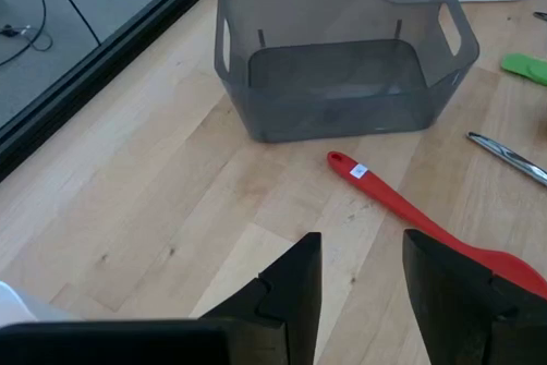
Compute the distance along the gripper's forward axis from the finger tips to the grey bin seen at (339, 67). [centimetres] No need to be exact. Close to 28 centimetres.
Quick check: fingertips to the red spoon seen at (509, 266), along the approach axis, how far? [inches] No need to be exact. Approx. 5 inches.
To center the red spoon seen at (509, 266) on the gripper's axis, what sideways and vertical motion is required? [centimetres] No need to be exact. The gripper should go 12 centimetres right and 9 centimetres down.
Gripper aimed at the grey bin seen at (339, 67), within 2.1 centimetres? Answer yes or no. No
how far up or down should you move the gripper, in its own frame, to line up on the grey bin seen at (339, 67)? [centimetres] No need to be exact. The up/down offset of the grey bin seen at (339, 67) from the tool axis, in the end effector's frame, is 4 centimetres up.
